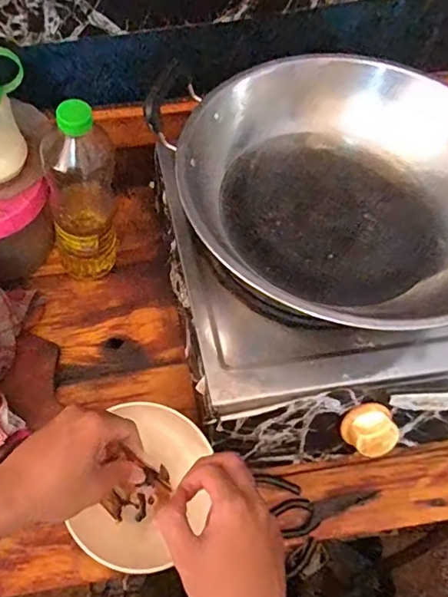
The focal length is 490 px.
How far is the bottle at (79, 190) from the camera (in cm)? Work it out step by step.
Opposite edges: (76, 99), (80, 279)
Actual size ≈ 19.8 cm
Size in the image = sqrt((80 - 76)^2 + (279 - 99)^2) = 180 px
Distance from the camera = focal length * actual size / size in the image = 490 * 19.8 / 180 = 53.9 cm
